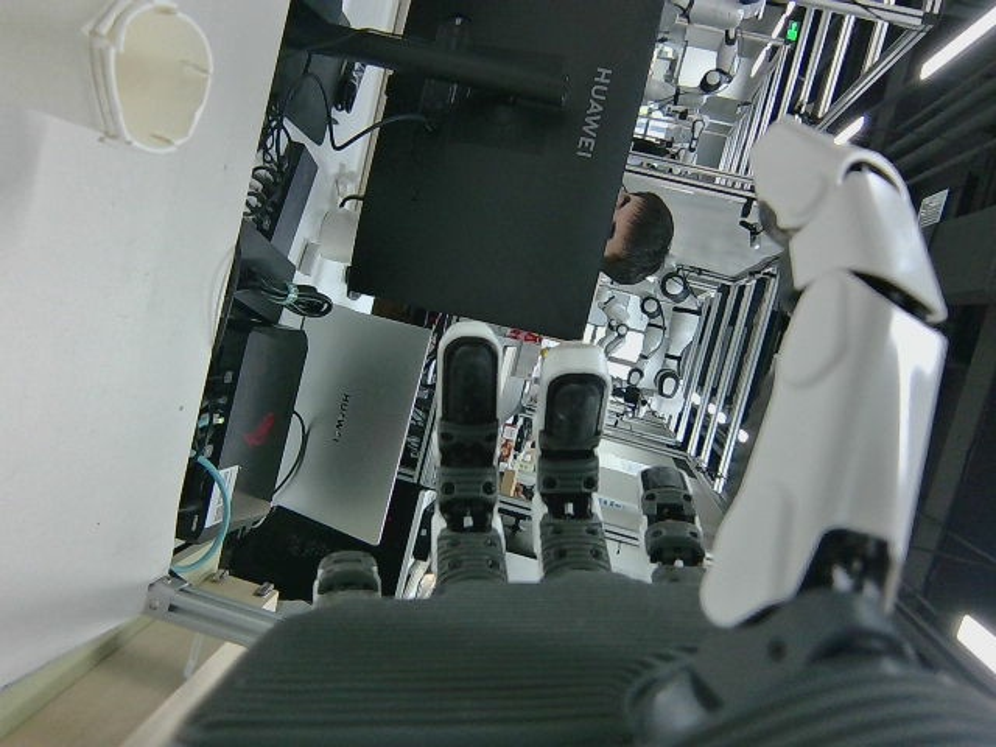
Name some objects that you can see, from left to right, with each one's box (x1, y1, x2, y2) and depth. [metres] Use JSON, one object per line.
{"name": "white plastic cup", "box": [0, 0, 212, 153], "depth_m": 0.401}
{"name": "black cable", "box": [243, 275, 333, 317], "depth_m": 0.869}
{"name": "black power strip", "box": [246, 140, 317, 255], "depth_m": 0.890}
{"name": "silver Huawei laptop", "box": [275, 307, 430, 545], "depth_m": 1.040}
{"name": "black Huawei monitor", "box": [349, 0, 661, 339], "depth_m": 0.877}

